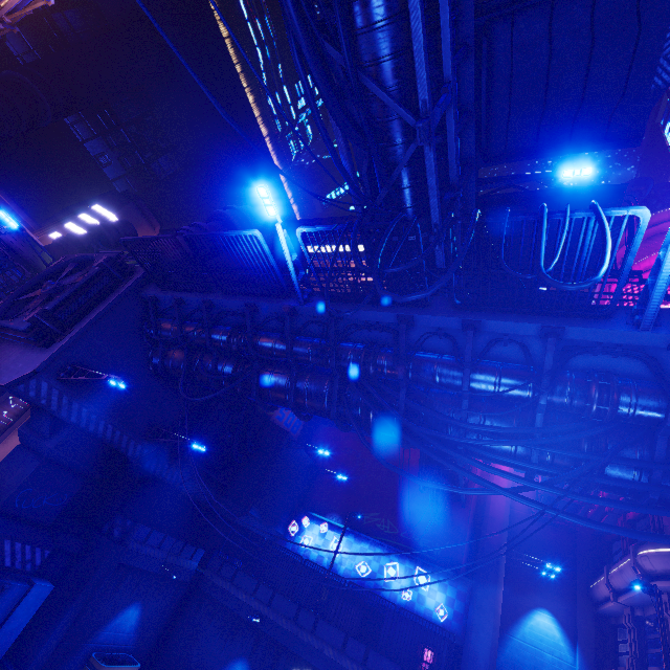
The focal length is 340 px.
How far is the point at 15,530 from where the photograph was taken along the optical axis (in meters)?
11.3

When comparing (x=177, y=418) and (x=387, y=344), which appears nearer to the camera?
(x=387, y=344)

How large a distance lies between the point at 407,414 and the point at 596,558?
84.7ft

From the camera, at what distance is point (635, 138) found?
363 inches

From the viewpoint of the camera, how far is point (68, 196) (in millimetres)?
72062

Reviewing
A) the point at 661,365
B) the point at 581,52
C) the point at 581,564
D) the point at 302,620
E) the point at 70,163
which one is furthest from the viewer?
the point at 70,163

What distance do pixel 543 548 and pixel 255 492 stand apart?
70.4 ft

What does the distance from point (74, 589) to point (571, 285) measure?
18917 millimetres

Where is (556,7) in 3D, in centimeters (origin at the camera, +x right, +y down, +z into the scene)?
(539, -796, 815)

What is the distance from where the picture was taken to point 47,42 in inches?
2370

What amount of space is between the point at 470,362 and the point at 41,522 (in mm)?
15801

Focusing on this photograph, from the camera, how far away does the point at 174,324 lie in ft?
42.4

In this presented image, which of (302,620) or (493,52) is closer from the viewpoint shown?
(493,52)

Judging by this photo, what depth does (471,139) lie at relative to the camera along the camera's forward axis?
10414 millimetres

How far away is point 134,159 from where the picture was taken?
2936 inches

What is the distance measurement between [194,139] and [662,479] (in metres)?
95.7

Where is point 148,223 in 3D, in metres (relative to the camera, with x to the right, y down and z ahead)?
(-32.07, -19.14, 57.50)

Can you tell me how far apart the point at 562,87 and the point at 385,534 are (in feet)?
81.8

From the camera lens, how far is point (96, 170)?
7431 cm

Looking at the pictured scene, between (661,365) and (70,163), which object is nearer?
(661,365)

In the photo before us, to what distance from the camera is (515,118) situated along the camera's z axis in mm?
10023

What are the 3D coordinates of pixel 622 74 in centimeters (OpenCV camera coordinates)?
(732, -663, 853)

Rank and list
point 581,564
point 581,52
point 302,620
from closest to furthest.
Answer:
1. point 581,52
2. point 302,620
3. point 581,564
